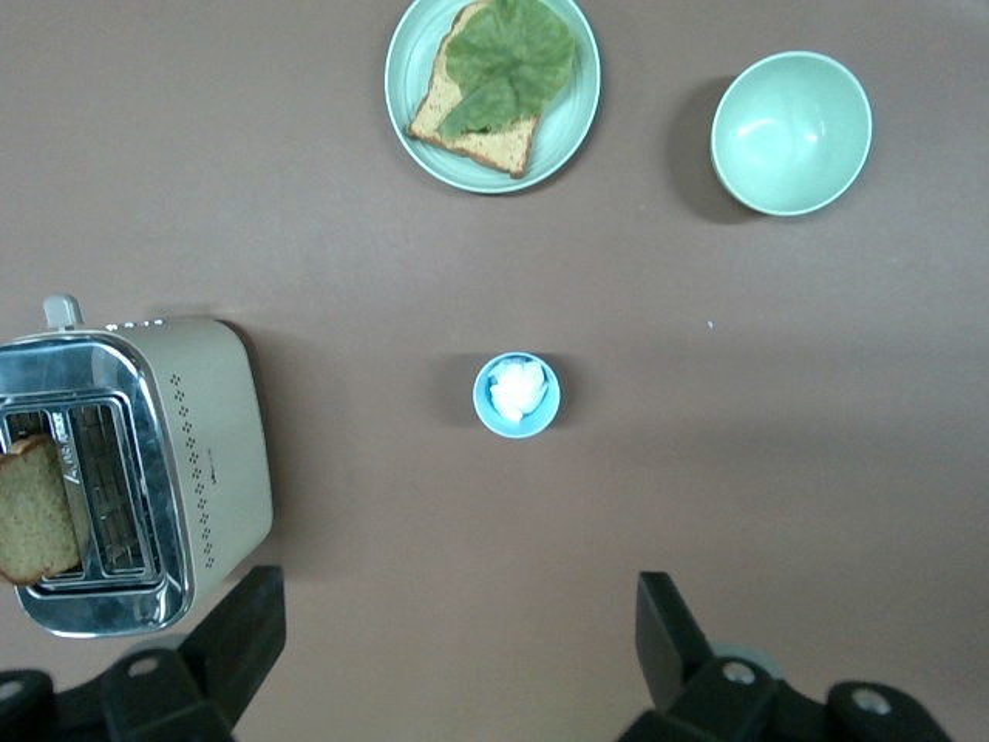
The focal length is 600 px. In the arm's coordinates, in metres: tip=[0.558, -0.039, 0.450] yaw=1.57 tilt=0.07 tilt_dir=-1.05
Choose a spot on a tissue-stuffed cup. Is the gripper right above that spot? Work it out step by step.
Tissue-stuffed cup: at (516, 390)
Spot straight below the gripper: (515, 387)
Offset right in the picture ≈ 0.001 m
Offset up in the picture ≈ -0.002 m
Picture right, in the arm's axes = (cos(yaw), sin(yaw)) = (cos(1.57), sin(1.57)) = (0.001, 1.000)
Picture up, in the arm's axes = (-sin(yaw), cos(yaw)) = (-1.000, 0.001)
Move = offset right * picture right + offset up * picture up = 0.001 * (0.001, 1.000) + (-0.002) * (-1.000, 0.001) = (0.002, 0.001) m
Target = tip + move = (0.558, -0.039) + (0.002, 0.001) = (0.560, -0.038) m
Length of the move = sqrt(0.002^2 + 0.001^2) = 0.002 m
Lined up (within 0.02 m)? 0.002 < 0.02, so yes
